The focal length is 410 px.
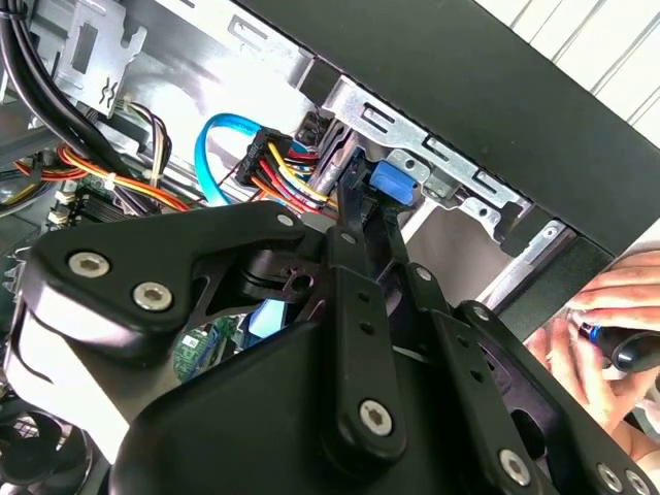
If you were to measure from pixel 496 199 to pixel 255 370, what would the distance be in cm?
11.1

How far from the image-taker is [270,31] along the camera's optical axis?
0.12m

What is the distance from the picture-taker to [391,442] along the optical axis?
62mm

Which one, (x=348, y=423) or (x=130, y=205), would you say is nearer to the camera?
(x=348, y=423)

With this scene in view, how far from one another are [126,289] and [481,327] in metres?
0.09

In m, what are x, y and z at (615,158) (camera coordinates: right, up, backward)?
(0.094, 0.029, -0.133)

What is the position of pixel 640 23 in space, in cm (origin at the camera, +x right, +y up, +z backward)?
(20.7, 14.7, -26.8)

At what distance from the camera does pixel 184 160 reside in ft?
1.03

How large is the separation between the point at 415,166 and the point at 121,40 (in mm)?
183

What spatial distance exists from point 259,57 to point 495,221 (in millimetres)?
105

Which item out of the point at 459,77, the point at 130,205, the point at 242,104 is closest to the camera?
the point at 459,77

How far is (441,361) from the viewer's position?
0.291 ft

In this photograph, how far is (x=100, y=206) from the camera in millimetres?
309

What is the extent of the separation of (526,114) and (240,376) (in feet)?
0.38

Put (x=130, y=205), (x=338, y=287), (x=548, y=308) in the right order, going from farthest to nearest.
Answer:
1. (x=130, y=205)
2. (x=548, y=308)
3. (x=338, y=287)

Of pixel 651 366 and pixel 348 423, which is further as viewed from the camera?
pixel 651 366

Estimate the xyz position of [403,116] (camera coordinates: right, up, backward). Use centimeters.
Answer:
(2.4, 4.1, -13.1)

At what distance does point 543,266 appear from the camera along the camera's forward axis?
15.4 cm

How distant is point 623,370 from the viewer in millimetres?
344

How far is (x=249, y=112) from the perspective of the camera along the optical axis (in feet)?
0.97

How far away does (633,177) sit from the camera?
13.6cm

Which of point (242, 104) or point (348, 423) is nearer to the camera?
point (348, 423)

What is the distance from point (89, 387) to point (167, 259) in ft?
0.08
